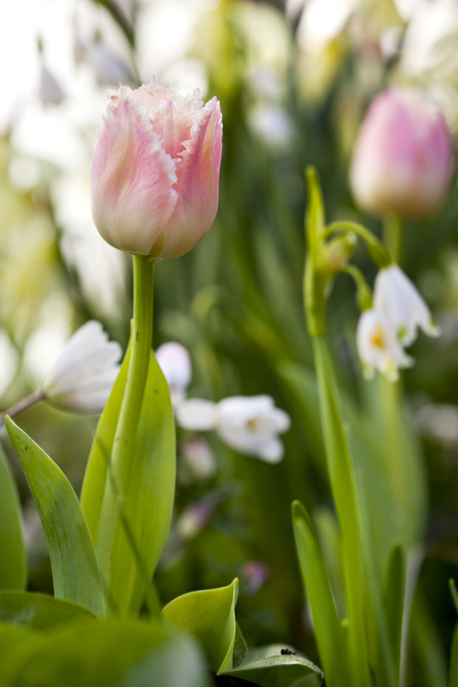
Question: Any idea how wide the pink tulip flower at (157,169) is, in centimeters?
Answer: Probably around 4.3 cm.

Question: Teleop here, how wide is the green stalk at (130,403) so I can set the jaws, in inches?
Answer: Approximately 0.3 in.

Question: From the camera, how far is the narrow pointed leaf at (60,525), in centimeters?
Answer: It's 27.6 cm away.

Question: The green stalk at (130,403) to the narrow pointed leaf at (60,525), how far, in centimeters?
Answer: About 4.9 cm apart.

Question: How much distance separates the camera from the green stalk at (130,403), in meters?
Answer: It's 0.282 m away.

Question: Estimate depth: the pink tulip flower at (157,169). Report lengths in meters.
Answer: The depth is 0.261 m.

